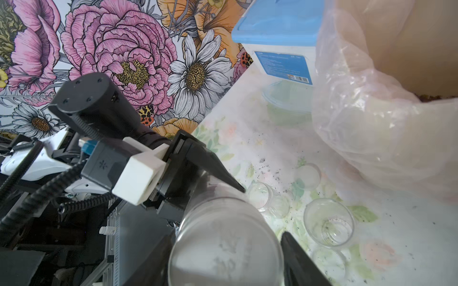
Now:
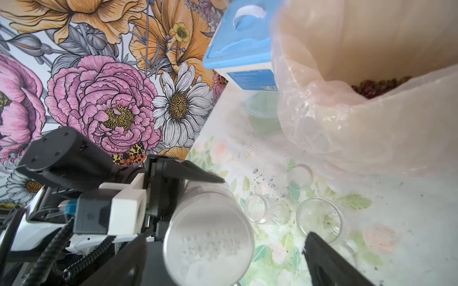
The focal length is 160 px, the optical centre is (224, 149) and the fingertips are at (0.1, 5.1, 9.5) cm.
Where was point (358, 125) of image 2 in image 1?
[416, 128]
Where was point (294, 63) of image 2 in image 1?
[349, 45]
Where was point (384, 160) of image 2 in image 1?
[427, 174]
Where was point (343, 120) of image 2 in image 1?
[399, 118]
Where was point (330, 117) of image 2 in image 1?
[384, 112]
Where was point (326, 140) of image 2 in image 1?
[366, 139]
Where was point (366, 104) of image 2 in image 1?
[435, 104]
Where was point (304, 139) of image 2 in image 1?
[339, 133]
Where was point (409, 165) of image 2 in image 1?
[446, 187]
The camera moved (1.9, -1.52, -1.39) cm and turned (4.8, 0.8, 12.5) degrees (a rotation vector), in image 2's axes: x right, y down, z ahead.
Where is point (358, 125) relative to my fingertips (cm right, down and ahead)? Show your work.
Match in image 1: (416, 128)
Lens distortion: small
Corrected for the turn = (416, 128) rotated by (-4.8, -0.8, -12.5) degrees = (400, 102)
Parallax in x = 400 - 358 = 42 px
Pixels from centre = 400 - 224 = 176 px
Depth = (focal length · move right - pixels from centre · move ahead) / parallax = (160 · 1.9 - 176 · (-1.39)) / 42 = (304 - (-244.64)) / 42 = 548.64 / 42 = 13.1 cm
Right of the camera ≈ 11.0 cm
Down from the camera ≈ -1.8 cm
From the fingertips = (right, down, depth) - fingertips = (11.0, -1.8, 13.1) - (0.1, 5.1, 9.5) = (10.9, -6.9, 3.6) cm
Is that point where the fingertips would close? no
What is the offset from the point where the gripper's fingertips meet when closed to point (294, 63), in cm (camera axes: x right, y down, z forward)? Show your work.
Match in image 1: (349, 45)
Lens distortion: small
Corrected for the turn = (349, 45) rotated by (-4.8, -0.8, -12.5) degrees = (317, 42)
Parallax in x = 317 - 294 = 23 px
Pixels from centre = 317 - 224 = 93 px
Depth = (focal length · move right - pixels from centre · move ahead) / parallax = (160 · 1.9 - 93 · (-1.39)) / 23 = (304 - (-129.27)) / 23 = 433.27 / 23 = 18.8 cm
Right of the camera ≈ 8.2 cm
Down from the camera ≈ -9.4 cm
From the fingertips = (right, down, depth) - fingertips = (8.2, -9.4, 18.8) - (0.1, 5.1, 9.5) = (8.1, -14.5, 9.3) cm
Is that point where the fingertips would close? no
